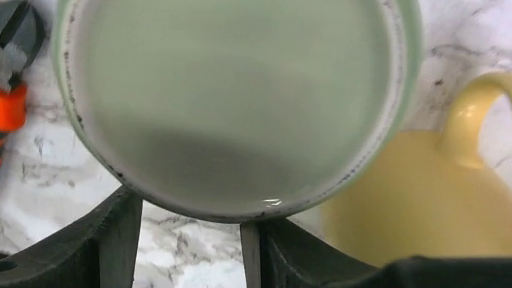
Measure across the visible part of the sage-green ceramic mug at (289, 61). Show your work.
Real size ≈ 9.4 cm
Opposite edges: (55, 61), (418, 61)
Size in the image = 418 − 55 = 363 px
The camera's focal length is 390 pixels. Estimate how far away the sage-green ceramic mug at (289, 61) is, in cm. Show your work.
Distance from the camera = focal length × real size / size in the image = 390 × 9.4 / 363 = 10.1 cm
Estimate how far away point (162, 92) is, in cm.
10.2
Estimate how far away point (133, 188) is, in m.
0.113
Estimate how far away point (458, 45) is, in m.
0.156
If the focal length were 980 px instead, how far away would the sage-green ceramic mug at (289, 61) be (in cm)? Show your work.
Distance from the camera = focal length × real size / size in the image = 980 × 9.4 / 363 = 25.4 cm
